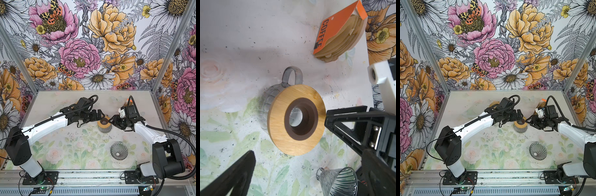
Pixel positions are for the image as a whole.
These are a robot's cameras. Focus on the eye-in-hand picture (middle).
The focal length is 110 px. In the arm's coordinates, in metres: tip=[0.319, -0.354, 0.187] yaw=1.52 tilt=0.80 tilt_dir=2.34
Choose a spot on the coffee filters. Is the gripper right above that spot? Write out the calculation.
Coffee filters: at (342, 38)
Going straight down, the gripper lands at: (279, 138)
Gap right in the picture ≈ 0.183 m
Gap up in the picture ≈ 0.208 m
Picture right, in the arm's axes = (cos(yaw), sin(yaw)) = (cos(1.52), sin(1.52)) = (0.051, 0.999)
Picture up, in the arm's axes = (-sin(yaw), cos(yaw)) = (-0.999, 0.051)
Move = gap right · picture right + gap up · picture up = 0.183 · (0.051, 0.999) + 0.208 · (-0.999, 0.051) = (-0.198, 0.193) m
Target = tip + move = (0.319, -0.354) + (-0.198, 0.193) = (0.121, -0.161) m
Length of the move = √((-0.198)² + 0.193²) = 0.277 m
Lined up (within 0.02 m)? 0.277 ≥ 0.02, so no
